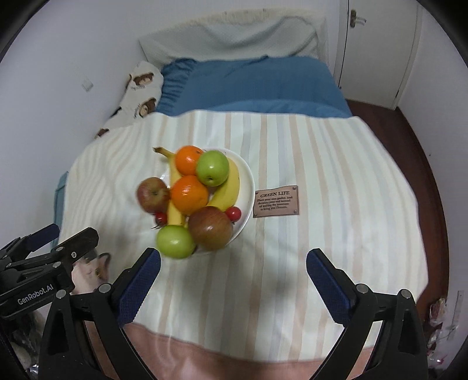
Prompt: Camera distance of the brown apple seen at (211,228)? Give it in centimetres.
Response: roughly 23 cm

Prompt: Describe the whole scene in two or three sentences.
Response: A table covered with a pale striped cloth holds a white plate piled with colourful fruit and a flat brown rectangle with writing on it. Black gripper parts reach in from the bottom and left edges. Behind the table are what looks like a bed with a blue cover, pale walls and a white door.

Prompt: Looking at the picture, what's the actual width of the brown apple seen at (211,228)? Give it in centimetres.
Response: roughly 6 cm

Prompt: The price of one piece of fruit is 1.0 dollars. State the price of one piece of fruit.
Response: 1.0 dollars

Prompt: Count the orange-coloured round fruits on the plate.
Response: There are two orange-coloured round fruits.

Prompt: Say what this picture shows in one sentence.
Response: A plate of assorted fruit sits beside a small brown rectangular item on a table with a striped cloth, seen from above a gripper.

